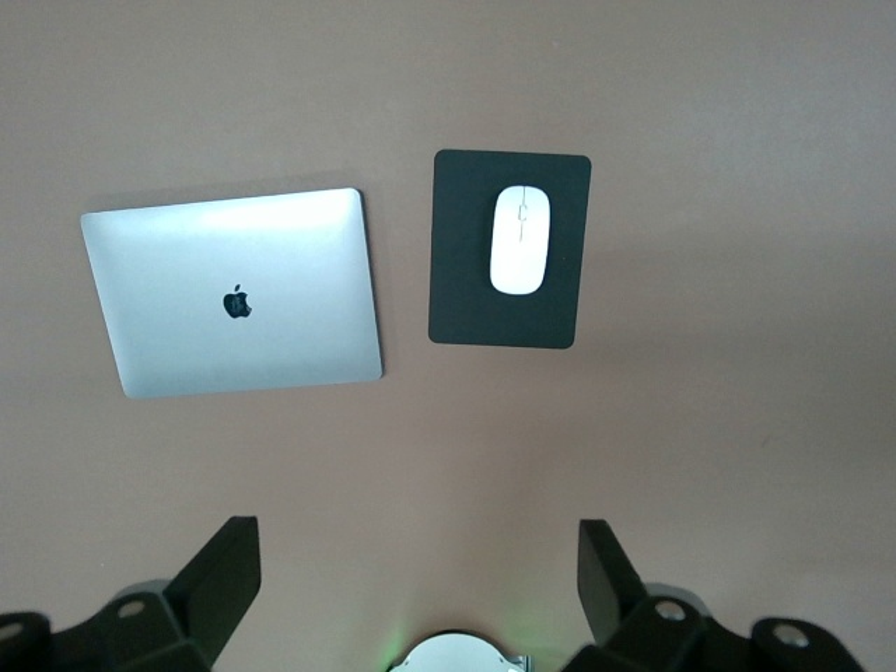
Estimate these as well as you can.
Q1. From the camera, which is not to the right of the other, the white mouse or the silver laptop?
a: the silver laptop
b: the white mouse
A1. a

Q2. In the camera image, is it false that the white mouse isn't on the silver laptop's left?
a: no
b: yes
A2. a

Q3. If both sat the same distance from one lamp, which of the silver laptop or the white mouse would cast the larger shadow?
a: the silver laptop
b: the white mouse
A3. a

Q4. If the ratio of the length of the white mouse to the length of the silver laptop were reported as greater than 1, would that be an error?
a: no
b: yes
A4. b

